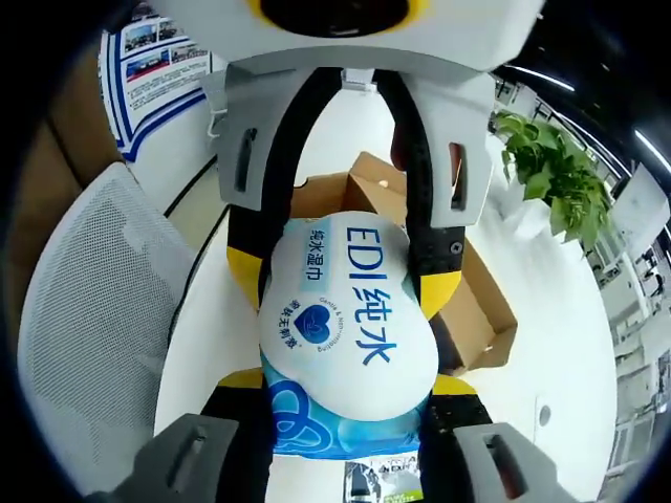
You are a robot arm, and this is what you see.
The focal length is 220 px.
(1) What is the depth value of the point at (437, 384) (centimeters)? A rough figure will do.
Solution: 9 centimeters
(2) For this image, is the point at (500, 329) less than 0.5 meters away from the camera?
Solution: yes
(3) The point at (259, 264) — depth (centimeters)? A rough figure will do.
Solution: 10 centimeters
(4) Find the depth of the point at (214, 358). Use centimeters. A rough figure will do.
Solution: 22 centimeters
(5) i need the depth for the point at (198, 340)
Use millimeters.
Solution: 228 millimeters
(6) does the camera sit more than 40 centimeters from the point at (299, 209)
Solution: no
